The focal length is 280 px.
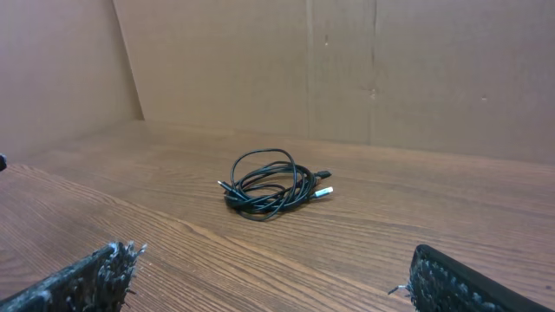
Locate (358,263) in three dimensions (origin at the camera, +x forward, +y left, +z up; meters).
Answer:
(0.330, -0.099, -0.128)

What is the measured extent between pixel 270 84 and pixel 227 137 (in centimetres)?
19.0

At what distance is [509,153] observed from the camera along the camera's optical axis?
50.8 centimetres

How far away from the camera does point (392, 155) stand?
57.8cm

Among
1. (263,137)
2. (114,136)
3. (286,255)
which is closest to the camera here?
(286,255)

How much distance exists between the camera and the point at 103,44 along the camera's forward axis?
0.955 m

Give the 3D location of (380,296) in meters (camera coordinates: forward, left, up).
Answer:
(0.287, -0.108, -0.146)

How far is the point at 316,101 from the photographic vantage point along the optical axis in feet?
2.179

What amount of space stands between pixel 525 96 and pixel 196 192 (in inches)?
23.33

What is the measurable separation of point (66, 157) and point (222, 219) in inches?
23.96

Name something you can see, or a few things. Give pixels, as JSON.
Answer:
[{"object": "cables", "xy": [270, 184]}]

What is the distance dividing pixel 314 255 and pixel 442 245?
0.157m

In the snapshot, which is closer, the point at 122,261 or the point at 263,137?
the point at 122,261

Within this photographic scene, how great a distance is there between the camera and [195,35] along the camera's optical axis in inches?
30.47

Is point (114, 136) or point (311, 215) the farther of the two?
point (114, 136)

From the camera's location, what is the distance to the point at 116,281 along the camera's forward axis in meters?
0.085

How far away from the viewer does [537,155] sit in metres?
0.488

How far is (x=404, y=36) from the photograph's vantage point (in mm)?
521
